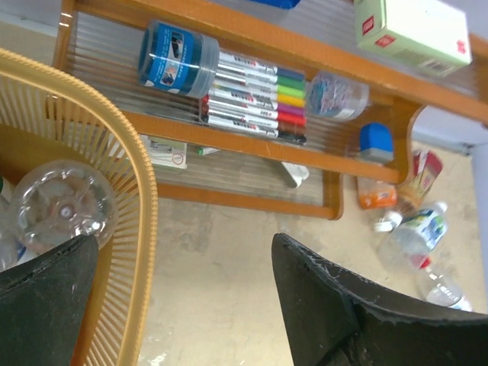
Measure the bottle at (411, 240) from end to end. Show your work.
Real size ≈ 18.1 cm
Endpoints: (389, 269), (442, 202)
Apparent size = √((442 − 389)² + (269 − 202)²) = 85 px
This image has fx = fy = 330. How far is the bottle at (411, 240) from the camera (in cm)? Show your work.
Depth = focal length × real size ÷ apparent size = 330 × 18.1 ÷ 85 = 70.3 cm
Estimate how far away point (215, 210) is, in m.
0.54
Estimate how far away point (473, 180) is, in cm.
81.9
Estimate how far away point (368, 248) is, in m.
0.65
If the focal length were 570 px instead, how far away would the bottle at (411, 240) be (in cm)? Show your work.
Depth = focal length × real size ÷ apparent size = 570 × 18.1 ÷ 85 = 121.4 cm
